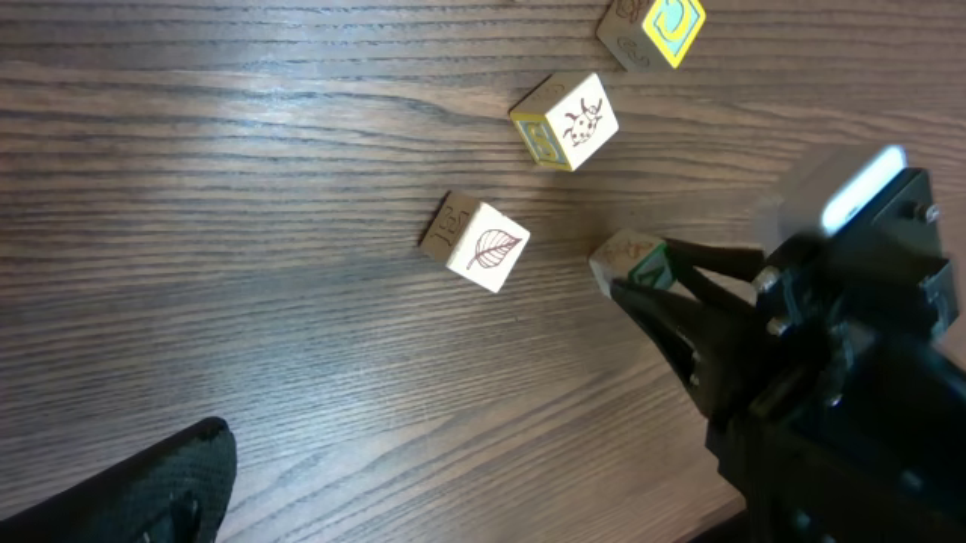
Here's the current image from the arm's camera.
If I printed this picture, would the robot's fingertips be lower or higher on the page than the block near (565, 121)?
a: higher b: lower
b
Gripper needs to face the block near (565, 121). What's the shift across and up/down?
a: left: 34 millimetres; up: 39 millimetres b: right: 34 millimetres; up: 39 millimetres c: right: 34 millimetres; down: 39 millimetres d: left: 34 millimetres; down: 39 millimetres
b
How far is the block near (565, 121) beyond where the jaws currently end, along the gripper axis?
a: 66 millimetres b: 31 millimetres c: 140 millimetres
c
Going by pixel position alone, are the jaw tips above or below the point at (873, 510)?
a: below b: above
b
